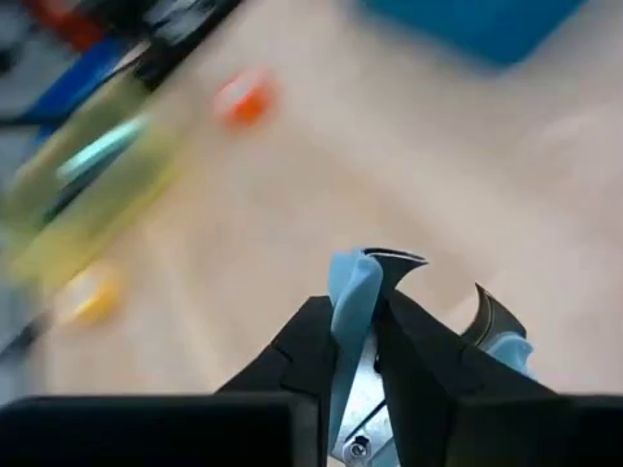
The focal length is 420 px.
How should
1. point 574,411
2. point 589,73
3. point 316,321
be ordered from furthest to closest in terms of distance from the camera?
point 589,73 > point 316,321 > point 574,411

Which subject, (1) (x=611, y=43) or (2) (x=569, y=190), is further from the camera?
(1) (x=611, y=43)

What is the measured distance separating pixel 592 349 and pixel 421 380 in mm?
215

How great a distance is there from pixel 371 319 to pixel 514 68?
32.7 centimetres

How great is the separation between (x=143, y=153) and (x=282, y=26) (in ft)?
0.831

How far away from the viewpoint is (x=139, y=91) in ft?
2.108

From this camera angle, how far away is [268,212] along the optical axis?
16.05 inches

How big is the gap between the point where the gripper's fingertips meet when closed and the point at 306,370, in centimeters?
4.6

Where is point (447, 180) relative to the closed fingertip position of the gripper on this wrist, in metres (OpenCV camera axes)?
(0.096, -0.060, 0.216)

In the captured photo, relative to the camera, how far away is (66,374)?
44.7 centimetres

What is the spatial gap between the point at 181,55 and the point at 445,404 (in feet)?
2.274

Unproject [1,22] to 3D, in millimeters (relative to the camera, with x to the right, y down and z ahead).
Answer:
(-1858, -1266, 2474)

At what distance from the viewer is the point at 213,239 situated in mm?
429

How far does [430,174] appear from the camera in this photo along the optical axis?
1.100 ft

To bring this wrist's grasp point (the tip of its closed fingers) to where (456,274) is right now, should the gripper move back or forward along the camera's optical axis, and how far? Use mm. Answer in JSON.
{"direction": "forward", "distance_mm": 179}

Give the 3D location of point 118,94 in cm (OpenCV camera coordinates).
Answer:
(-27.1, -19.6, 58.4)

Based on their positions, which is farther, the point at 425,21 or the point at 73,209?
the point at 73,209

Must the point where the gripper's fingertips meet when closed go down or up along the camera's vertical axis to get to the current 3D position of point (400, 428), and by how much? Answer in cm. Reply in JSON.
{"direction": "down", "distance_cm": 1.9}

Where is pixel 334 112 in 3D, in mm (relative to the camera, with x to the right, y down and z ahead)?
(23, -124, 427)

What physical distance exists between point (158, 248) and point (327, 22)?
1.099 ft

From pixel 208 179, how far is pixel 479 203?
0.303 metres

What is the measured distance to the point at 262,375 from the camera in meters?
0.062

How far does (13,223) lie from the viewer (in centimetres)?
56.4

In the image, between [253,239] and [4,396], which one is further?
[4,396]

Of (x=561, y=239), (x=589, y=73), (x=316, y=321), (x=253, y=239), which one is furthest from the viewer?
(x=253, y=239)

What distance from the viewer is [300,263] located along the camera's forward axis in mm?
360

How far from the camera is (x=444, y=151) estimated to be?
33.9 cm
